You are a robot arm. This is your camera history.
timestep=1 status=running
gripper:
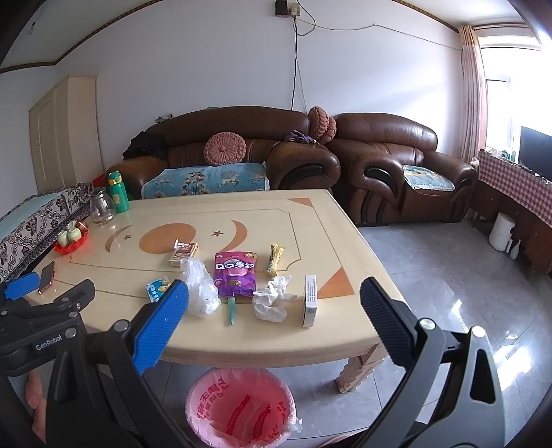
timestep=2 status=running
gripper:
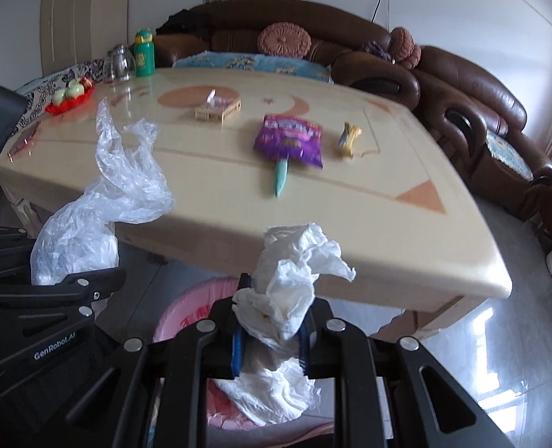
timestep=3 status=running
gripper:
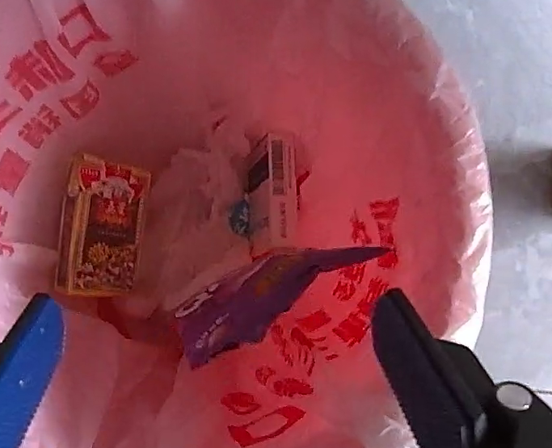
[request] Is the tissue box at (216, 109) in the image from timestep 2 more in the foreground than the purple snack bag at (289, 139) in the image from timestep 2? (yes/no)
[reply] no
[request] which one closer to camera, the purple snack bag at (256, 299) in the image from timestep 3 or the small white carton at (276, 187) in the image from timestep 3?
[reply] the purple snack bag
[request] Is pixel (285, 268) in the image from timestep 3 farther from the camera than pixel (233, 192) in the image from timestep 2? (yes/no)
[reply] no
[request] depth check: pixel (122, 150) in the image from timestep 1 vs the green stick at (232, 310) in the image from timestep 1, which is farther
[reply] pixel (122, 150) in the image from timestep 1
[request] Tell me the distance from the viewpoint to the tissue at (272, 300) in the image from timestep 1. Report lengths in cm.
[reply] 38 centimetres
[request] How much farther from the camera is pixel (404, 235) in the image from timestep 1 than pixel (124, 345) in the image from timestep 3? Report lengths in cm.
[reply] 114 centimetres
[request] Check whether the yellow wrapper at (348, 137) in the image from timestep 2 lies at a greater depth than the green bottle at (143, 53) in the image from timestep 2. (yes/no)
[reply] no
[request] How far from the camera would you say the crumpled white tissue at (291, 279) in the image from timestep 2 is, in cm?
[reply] 9 centimetres
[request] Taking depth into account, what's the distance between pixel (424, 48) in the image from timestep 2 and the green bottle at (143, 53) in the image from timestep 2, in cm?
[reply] 195 centimetres
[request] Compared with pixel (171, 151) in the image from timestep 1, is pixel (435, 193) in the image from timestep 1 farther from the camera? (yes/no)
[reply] no
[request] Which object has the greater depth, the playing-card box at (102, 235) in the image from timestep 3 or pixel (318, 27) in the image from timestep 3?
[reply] the playing-card box at (102, 235) in the image from timestep 3
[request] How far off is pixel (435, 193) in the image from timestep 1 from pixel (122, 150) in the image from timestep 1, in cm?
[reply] 335 centimetres
